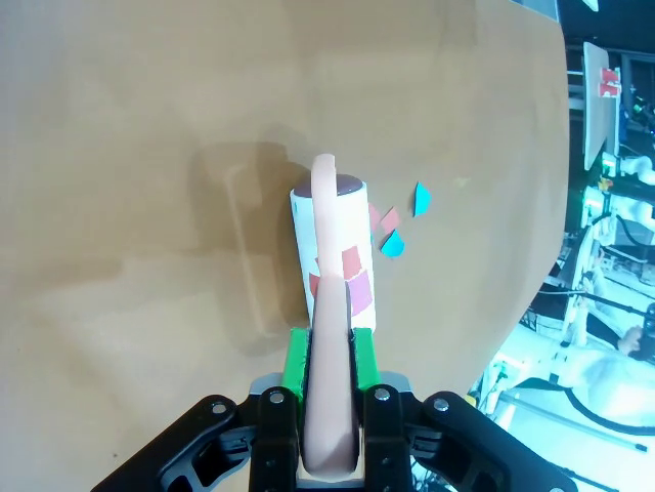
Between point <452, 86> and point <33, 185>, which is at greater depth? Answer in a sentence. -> As for point <452, 86> and point <33, 185>, the farther away is point <452, 86>.
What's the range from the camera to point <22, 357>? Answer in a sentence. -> The depth of point <22, 357> is 13.3 cm.
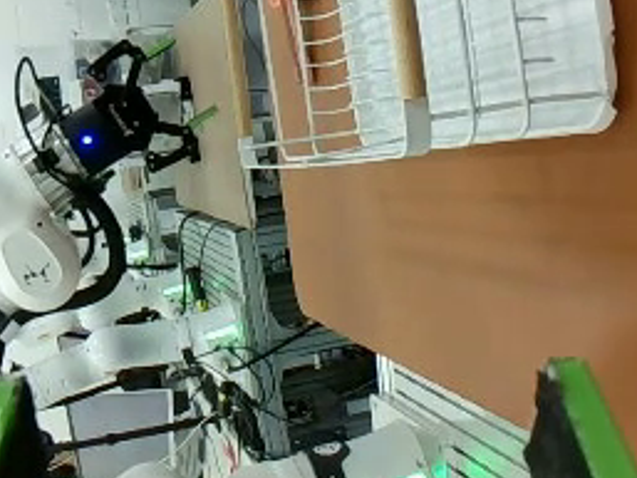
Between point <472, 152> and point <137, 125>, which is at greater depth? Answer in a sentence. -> As for point <472, 152> and point <137, 125>, the farther away is point <137, 125>.
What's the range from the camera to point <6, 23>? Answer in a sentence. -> The depth of point <6, 23> is 315.0 cm.
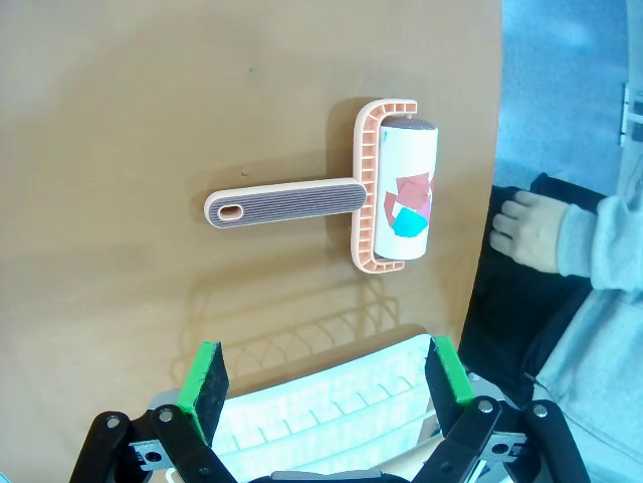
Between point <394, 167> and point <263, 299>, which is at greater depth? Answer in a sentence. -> As for point <394, 167> and point <263, 299>, the farther away is point <263, 299>.
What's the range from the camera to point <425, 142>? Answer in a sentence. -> The depth of point <425, 142> is 24.9 cm.
